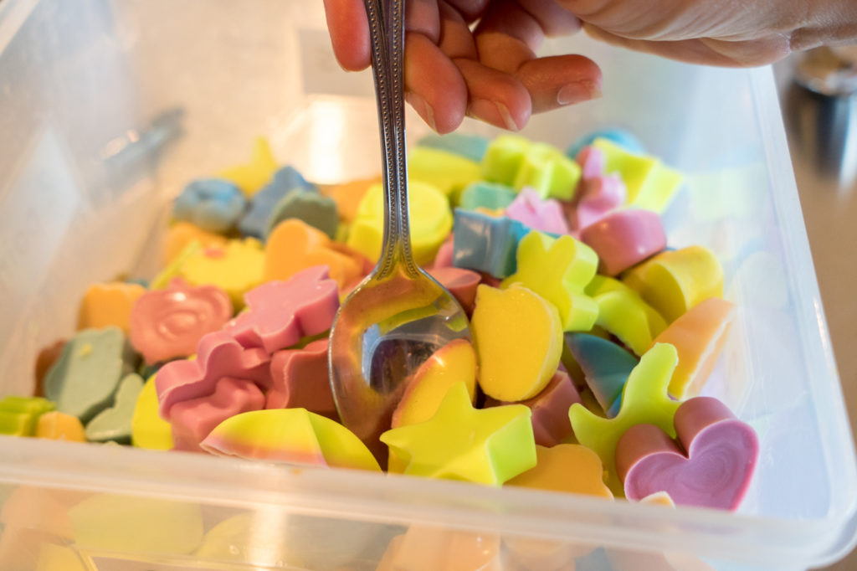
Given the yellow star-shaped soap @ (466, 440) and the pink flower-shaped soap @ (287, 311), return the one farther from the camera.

the pink flower-shaped soap

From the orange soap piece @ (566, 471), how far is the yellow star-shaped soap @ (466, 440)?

~2.8 cm

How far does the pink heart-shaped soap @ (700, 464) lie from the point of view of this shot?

~26.7 cm

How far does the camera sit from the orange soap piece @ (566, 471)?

~26.5 cm

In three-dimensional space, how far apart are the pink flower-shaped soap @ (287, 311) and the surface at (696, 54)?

~15.4 cm

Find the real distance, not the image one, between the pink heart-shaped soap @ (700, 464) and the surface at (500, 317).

~6.9 cm

